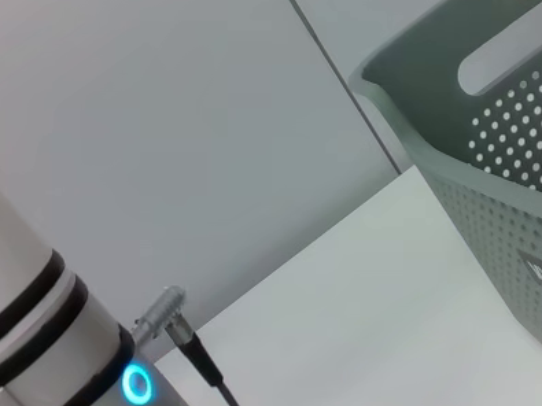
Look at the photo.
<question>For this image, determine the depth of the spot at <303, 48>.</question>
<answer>776 mm</answer>
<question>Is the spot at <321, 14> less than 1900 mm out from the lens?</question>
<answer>yes</answer>
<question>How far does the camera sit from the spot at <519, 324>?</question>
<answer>516 mm</answer>
